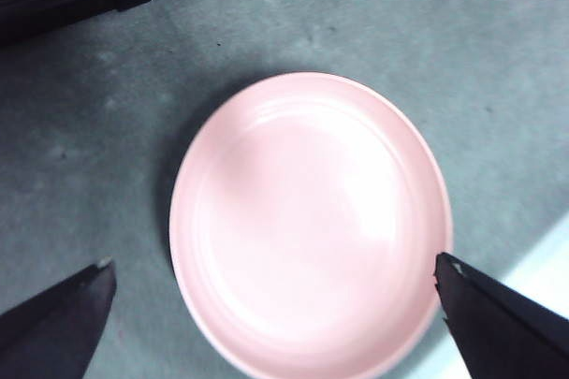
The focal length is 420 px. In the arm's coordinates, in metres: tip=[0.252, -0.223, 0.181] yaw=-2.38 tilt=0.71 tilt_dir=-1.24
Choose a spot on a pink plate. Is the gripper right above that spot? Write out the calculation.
Pink plate: at (310, 217)
Spot straight below the gripper: (198, 277)
Error right in the image ~ 0.079 m
Error up in the image ~ 0.041 m
Image right, in the arm's axes = (cos(yaw), sin(yaw)) = (cos(-2.38), sin(-2.38)) = (-0.724, -0.690)
Image up, in the arm's axes = (-sin(yaw), cos(yaw)) = (0.690, -0.724)
Move = error right * image right + error up * image up = 0.079 * (-0.724, -0.690) + 0.041 * (0.690, -0.724) = (-0.029, -0.084) m
Goal = tip + move = (0.252, -0.223) + (-0.029, -0.084) = (0.223, -0.307) m
Distance to move = sqrt((-0.029)**2 + (-0.084)**2) = 0.089 m
Lined up (within 0.02 m)? 0.089 >= 0.02, so no
